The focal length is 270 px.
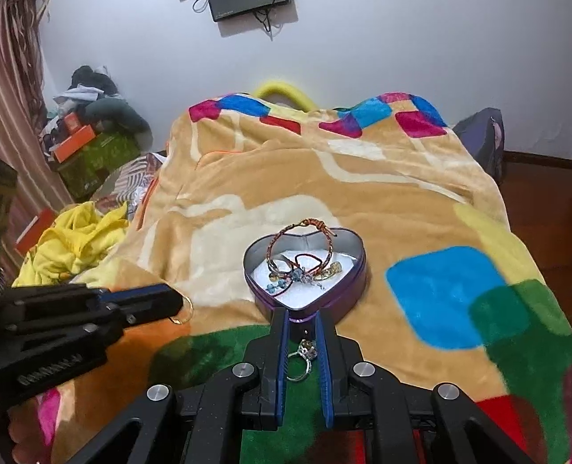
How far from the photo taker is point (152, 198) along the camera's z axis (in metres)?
0.61

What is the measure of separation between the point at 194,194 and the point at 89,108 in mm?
1531

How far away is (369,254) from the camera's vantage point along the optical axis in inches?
9.56

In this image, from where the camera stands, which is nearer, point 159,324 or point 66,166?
point 159,324

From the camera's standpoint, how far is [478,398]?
11.2cm

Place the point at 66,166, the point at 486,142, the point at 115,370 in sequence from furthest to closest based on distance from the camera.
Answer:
the point at 66,166
the point at 486,142
the point at 115,370

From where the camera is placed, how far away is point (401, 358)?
153 millimetres

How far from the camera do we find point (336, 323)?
0.19m

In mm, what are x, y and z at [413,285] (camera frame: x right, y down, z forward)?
(103, 42, 203)

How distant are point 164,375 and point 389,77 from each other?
4.943 feet

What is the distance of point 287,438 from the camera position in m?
0.13

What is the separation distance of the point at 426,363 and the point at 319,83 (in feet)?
4.76

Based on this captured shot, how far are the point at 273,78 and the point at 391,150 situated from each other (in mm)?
1040

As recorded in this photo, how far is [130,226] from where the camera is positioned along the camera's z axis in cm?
58.7

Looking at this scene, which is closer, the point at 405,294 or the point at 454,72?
the point at 405,294

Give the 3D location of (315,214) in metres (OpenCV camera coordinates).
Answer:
(0.034, -0.020, 0.309)

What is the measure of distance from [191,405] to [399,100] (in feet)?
2.57

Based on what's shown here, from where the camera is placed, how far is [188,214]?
361 mm

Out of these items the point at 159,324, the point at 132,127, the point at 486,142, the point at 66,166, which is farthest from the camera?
the point at 132,127

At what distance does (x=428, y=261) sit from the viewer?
0.710 ft

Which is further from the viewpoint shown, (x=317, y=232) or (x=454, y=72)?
(x=454, y=72)

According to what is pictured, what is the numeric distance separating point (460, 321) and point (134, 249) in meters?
0.37

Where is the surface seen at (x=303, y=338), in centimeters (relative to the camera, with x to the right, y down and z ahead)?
(1.2, 7.4, 18.2)
